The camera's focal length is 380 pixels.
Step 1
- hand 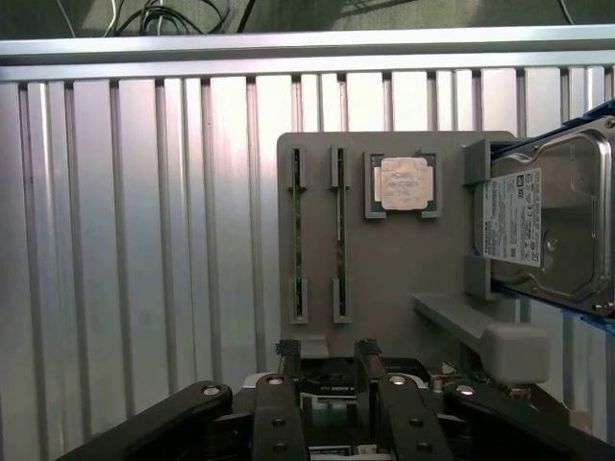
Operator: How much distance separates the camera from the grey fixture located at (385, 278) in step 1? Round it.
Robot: It's about 13 inches away.
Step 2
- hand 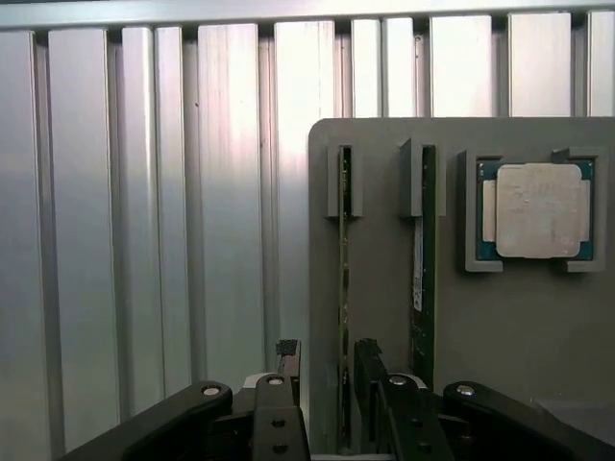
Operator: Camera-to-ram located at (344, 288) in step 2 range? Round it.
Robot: 7 inches.
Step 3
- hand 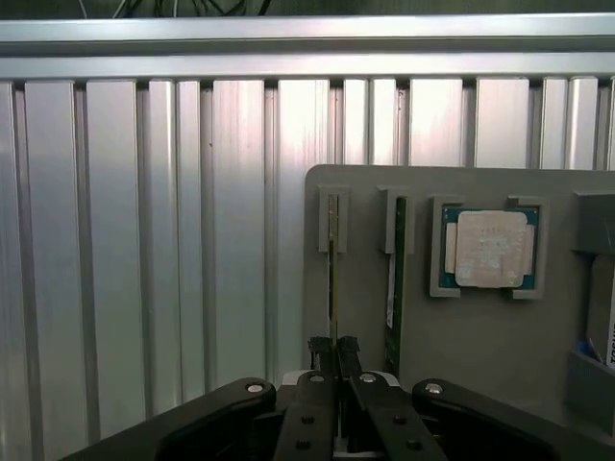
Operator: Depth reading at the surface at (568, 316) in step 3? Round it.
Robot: Roughly 9 inches.
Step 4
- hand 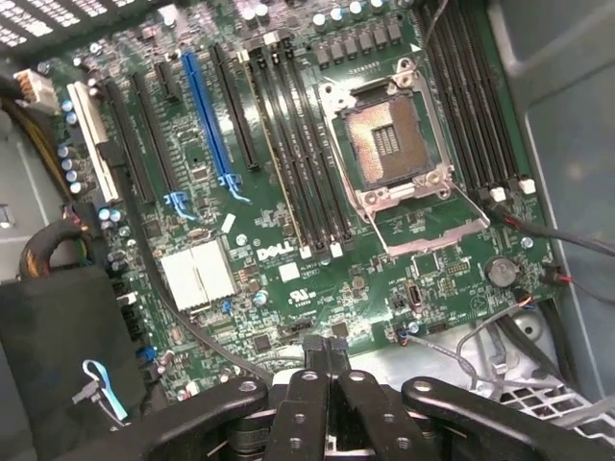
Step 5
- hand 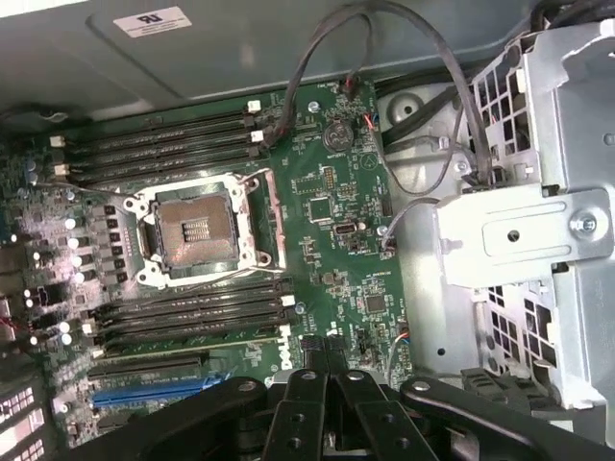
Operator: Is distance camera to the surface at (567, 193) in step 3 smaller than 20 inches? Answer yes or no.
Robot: Yes.
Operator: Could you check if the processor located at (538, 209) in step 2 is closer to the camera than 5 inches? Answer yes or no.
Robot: No.
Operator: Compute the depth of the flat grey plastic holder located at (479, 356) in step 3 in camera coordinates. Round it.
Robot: It's 9 inches away.
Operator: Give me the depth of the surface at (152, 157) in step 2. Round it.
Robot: Roughly 8 inches.
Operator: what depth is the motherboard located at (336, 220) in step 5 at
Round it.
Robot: Approximately 11 inches.
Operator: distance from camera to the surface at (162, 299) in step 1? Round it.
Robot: Around 13 inches.
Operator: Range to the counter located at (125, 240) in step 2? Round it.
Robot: It's 8 inches away.
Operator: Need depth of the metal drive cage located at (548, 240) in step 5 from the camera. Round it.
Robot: Looks like 7 inches.
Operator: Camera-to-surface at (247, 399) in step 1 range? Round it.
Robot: Close to 4 inches.
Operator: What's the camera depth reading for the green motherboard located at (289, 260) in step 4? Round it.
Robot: Around 11 inches.
